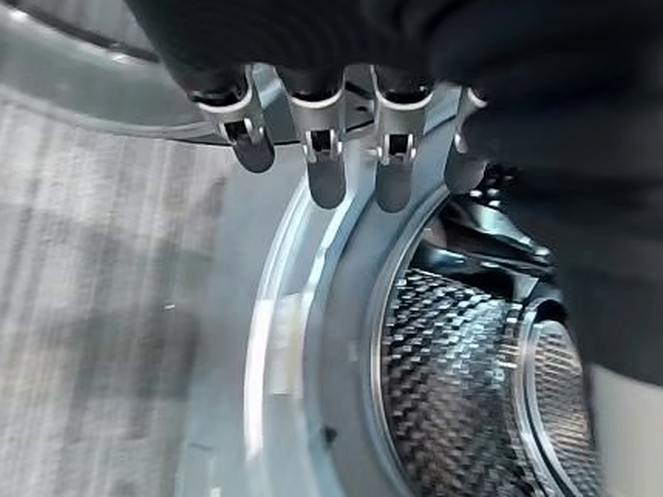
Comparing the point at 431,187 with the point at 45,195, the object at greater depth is the point at 45,195.
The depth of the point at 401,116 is 15 cm.
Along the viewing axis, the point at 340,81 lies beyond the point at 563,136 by 7 cm.
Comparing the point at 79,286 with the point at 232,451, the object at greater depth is the point at 79,286.
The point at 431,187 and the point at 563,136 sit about 34 cm from each other.
